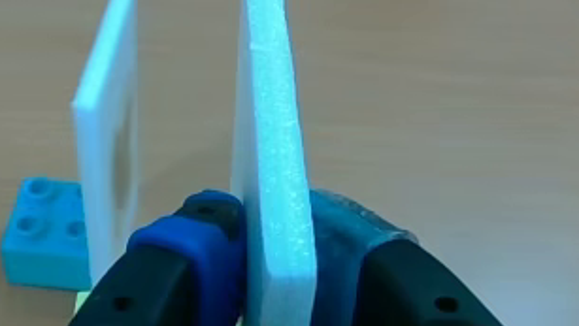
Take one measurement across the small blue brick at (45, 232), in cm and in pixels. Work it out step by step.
Actual size ≈ 3.7 cm
Edge pixels: (45, 178), (45, 285)
Apparent size = 285 - 178 = 107 px
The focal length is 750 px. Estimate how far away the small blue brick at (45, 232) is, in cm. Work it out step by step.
Depth = focal length × actual size / apparent size = 750 × 3.7 / 107 = 25.9 cm
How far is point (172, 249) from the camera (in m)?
0.103
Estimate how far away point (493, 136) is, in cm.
32.2
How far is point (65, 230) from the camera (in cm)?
24.3
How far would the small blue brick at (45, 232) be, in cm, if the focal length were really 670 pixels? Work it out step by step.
Depth = focal length × actual size / apparent size = 670 × 3.7 / 107 = 23.2 cm
